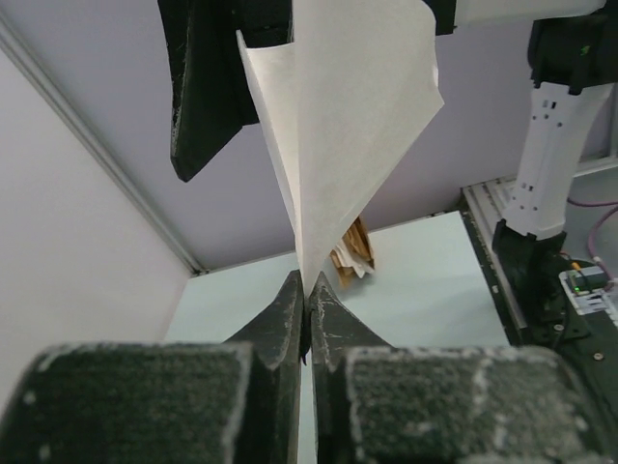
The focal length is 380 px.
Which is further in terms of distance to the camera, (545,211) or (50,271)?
(50,271)

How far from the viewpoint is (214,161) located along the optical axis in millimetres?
857

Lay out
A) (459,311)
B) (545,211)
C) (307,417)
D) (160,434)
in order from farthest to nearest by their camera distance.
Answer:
1. (459,311)
2. (307,417)
3. (545,211)
4. (160,434)

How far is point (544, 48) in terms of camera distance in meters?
0.41

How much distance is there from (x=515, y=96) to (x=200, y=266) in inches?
34.08

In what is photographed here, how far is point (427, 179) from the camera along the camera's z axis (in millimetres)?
850

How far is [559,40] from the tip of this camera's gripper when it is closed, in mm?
425

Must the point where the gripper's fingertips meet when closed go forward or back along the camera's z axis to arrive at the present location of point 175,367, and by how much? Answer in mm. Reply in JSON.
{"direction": "back", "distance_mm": 116}

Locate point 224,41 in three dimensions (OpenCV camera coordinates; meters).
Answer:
(-0.052, -0.113, 0.220)

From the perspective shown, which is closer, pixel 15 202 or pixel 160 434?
pixel 160 434

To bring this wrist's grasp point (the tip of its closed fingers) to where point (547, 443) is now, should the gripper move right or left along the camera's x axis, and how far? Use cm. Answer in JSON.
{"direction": "right", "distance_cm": 2.1}

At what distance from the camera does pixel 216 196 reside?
3.018 ft

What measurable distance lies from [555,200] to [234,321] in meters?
0.64

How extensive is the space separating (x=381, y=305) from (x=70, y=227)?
24.56 inches

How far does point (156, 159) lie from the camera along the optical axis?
86.3 cm

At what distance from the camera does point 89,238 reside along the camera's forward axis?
0.77m

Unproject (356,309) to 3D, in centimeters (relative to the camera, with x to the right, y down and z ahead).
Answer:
(8.5, 14.4, 72.5)

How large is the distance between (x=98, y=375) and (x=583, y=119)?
521 millimetres

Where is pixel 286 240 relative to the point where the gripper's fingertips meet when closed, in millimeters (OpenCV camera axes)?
(-67, -4, 845)

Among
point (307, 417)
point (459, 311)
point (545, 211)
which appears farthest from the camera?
point (459, 311)

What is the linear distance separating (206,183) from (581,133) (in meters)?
0.73

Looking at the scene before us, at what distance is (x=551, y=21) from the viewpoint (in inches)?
15.57

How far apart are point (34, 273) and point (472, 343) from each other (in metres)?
0.74

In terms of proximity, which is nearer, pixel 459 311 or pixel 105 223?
pixel 459 311

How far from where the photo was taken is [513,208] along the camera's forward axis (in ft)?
1.71

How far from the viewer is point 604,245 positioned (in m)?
0.62

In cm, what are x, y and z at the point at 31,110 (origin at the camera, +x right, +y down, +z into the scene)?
(-54.3, -24.0, 72.1)
